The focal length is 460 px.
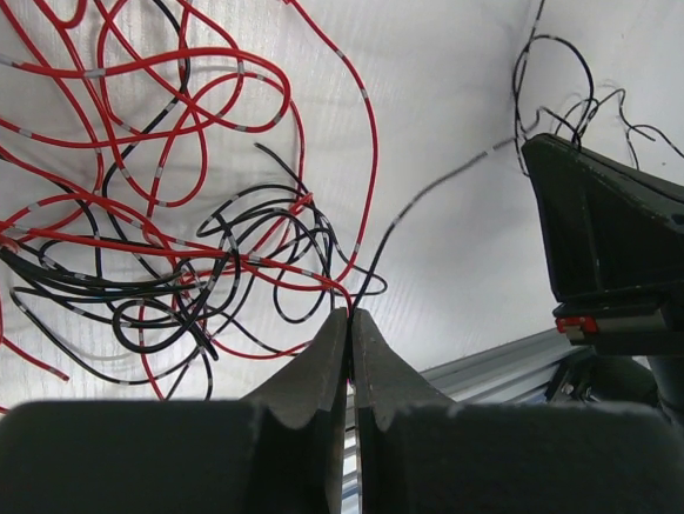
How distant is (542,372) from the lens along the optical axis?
0.46m

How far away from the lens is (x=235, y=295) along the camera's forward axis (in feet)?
0.62

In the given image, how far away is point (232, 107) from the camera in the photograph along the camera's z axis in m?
0.15

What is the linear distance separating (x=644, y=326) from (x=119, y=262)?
21.0 cm

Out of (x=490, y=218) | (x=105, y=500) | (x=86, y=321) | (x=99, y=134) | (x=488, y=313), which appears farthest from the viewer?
(x=488, y=313)

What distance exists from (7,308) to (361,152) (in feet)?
0.45

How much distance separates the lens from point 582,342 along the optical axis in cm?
21.4

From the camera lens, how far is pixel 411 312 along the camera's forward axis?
0.27 meters

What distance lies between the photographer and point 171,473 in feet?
0.09

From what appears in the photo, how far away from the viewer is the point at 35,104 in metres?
0.12

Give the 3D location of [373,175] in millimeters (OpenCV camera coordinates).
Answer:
(13, -35, 199)

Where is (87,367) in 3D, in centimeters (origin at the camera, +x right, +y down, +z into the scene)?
(-9.2, 4.0, 16.1)

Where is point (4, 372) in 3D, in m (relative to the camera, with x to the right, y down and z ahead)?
(-0.113, 0.038, 0.149)

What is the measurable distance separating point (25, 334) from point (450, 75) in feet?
0.62

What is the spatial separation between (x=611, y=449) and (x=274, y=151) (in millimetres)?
153

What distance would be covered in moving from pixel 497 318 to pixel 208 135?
267 millimetres

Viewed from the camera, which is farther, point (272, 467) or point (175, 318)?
point (175, 318)

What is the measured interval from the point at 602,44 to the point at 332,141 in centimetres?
17.9

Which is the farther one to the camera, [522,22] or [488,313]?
[488,313]

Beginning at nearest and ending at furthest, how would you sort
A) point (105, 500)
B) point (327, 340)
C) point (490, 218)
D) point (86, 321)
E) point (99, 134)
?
point (105, 500) < point (327, 340) < point (99, 134) < point (86, 321) < point (490, 218)

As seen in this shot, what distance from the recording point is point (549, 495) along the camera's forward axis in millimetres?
27

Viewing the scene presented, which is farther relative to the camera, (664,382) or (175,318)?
(664,382)

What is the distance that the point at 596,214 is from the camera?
0.689ft
